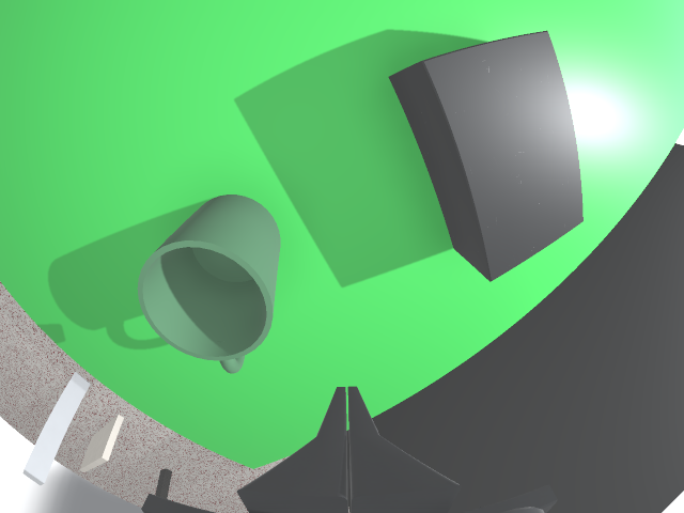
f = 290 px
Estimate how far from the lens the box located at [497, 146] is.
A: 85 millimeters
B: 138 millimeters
B
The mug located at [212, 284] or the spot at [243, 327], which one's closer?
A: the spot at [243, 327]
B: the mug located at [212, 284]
A
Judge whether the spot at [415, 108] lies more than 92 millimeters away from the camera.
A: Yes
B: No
A
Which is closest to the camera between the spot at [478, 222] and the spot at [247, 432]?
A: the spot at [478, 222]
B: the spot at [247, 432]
A
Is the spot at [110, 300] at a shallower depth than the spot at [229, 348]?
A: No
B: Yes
A
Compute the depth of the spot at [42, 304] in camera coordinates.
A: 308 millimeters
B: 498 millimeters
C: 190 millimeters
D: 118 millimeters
C
